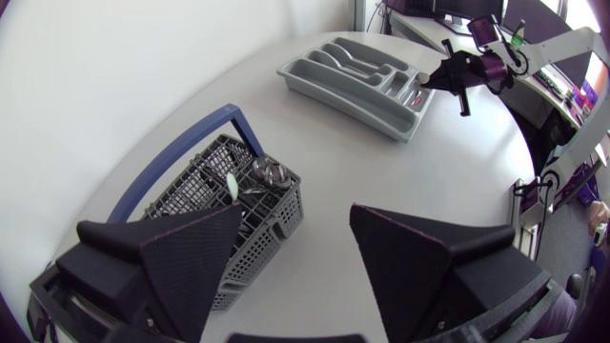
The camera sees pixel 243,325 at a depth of 24.2 centimeters.
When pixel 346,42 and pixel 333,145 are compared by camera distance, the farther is pixel 346,42.
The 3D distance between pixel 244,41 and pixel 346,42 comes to 35.3 centimeters.
